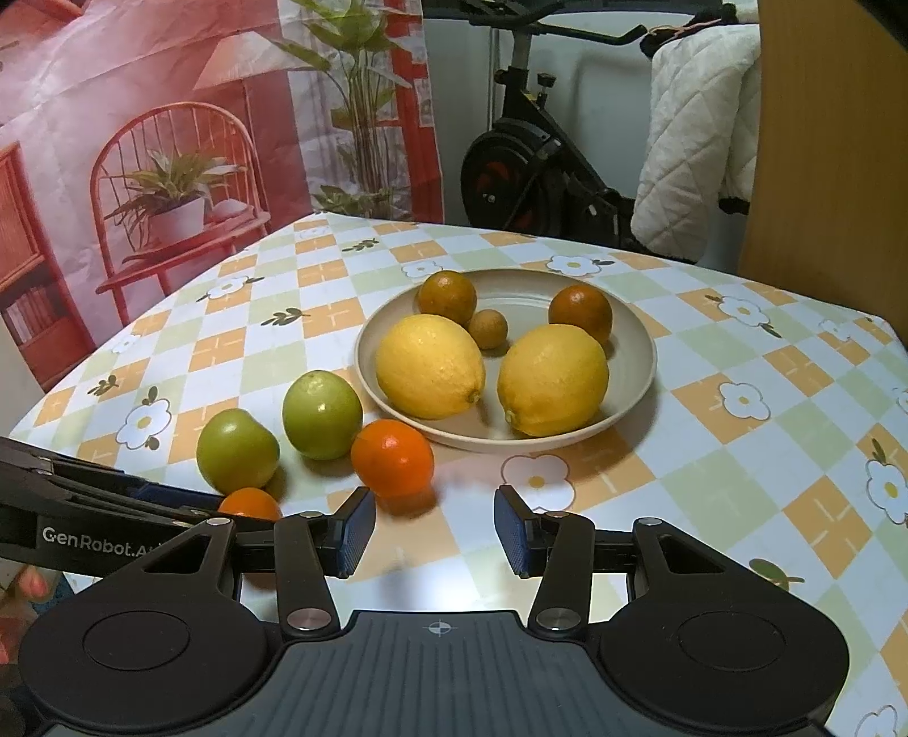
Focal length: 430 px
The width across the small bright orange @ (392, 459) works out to 0.041 m.
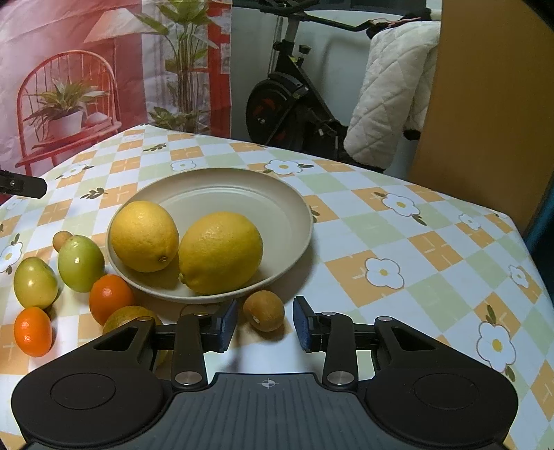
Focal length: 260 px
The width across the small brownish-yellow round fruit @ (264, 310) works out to 0.026 m.
